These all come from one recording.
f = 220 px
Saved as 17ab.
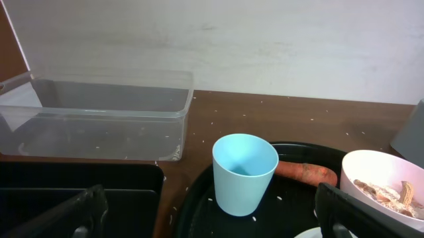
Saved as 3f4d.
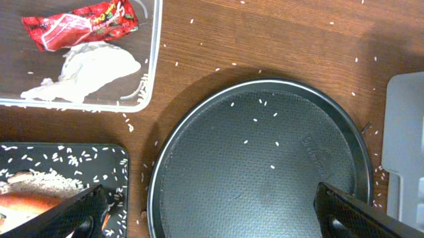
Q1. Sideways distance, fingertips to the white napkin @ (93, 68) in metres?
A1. Maybe 0.153 m left.

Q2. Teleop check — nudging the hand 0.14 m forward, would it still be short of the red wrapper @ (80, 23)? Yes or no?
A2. yes

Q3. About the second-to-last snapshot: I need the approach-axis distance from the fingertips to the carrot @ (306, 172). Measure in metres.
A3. About 0.175 m along the axis.

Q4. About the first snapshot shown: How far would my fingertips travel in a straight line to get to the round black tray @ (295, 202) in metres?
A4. 0.246 m, roughly.

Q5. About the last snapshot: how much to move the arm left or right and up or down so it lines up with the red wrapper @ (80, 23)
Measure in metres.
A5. 0.171 m left and 0.063 m up, then it's aligned.

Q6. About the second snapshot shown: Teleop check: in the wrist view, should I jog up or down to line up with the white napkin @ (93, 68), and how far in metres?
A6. Shift 0.009 m up to line up.

